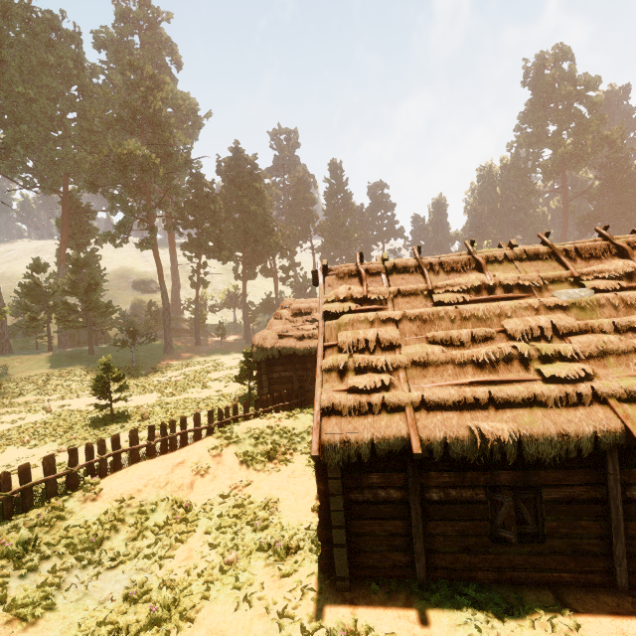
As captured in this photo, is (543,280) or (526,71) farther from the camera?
(526,71)

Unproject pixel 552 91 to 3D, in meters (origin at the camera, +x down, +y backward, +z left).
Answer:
(-45.03, -63.34, -46.62)

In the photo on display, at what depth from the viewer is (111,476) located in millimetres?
10906

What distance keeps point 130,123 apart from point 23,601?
45911 millimetres

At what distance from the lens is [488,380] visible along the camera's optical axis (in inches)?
284

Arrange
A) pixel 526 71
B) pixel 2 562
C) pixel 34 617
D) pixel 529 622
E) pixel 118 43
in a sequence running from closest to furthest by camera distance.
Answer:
1. pixel 529 622
2. pixel 34 617
3. pixel 2 562
4. pixel 118 43
5. pixel 526 71

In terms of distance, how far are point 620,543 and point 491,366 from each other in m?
4.14

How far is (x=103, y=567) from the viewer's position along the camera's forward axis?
26.8ft

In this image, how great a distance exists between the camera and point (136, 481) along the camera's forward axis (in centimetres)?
1090

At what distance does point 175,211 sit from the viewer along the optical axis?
42.0 metres

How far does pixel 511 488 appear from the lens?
698 cm

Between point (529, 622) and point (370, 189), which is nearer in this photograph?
point (529, 622)

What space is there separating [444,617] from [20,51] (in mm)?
73006

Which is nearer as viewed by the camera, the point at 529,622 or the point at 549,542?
the point at 529,622

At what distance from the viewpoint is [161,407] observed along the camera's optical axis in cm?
1938

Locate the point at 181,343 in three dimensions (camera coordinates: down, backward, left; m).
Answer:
(3.59, -45.09, 19.38)

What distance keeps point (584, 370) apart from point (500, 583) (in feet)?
16.5

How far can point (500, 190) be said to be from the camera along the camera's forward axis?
7494cm

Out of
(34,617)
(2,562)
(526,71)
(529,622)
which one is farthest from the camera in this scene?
(526,71)

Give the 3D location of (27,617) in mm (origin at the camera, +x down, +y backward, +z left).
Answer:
(5962, -6328, 5784)

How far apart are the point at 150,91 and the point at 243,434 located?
148 feet

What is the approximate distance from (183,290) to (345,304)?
76.6 meters

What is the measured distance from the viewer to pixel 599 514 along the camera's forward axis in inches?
261
